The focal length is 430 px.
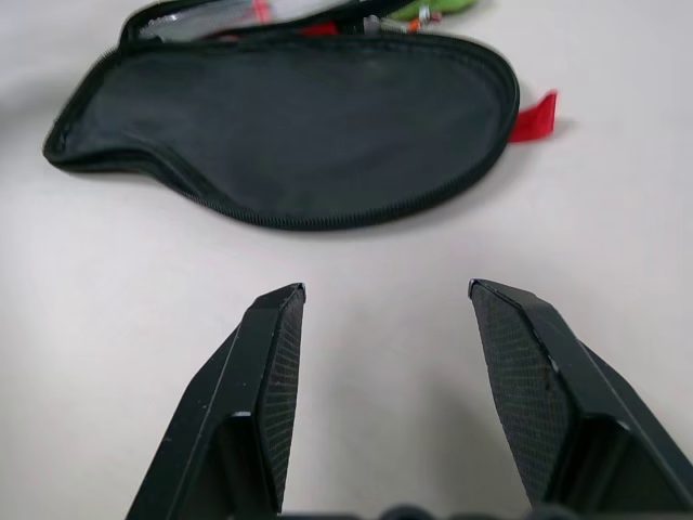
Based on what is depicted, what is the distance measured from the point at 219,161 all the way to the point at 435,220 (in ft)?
0.362

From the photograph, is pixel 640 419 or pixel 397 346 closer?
pixel 640 419

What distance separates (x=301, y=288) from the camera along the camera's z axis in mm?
102

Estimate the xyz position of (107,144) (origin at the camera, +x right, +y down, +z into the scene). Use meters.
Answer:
(-0.124, -0.061, 0.225)

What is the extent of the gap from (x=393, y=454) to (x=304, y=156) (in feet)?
0.479

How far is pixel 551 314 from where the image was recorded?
75 millimetres

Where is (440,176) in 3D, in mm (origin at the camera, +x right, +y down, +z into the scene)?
(44, -37, 188)

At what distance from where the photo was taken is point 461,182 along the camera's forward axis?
0.185 meters

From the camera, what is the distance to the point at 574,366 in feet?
0.212

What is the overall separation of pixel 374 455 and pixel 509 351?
0.047m

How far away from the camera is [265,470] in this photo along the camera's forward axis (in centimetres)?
6.4

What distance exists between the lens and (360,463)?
106 millimetres

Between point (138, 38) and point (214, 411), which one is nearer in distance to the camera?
point (214, 411)

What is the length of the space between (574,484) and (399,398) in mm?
52

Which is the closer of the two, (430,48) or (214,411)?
(214,411)

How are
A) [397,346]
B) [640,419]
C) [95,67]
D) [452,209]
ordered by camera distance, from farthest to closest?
[95,67]
[452,209]
[397,346]
[640,419]

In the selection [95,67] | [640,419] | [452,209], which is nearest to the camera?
[640,419]

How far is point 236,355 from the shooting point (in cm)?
6.9

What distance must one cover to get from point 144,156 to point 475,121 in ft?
0.547

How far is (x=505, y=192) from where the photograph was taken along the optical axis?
0.188 metres

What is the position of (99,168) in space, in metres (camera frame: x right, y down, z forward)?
(-0.129, -0.049, 0.226)

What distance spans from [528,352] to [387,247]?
105mm

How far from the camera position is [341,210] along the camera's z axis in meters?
0.184
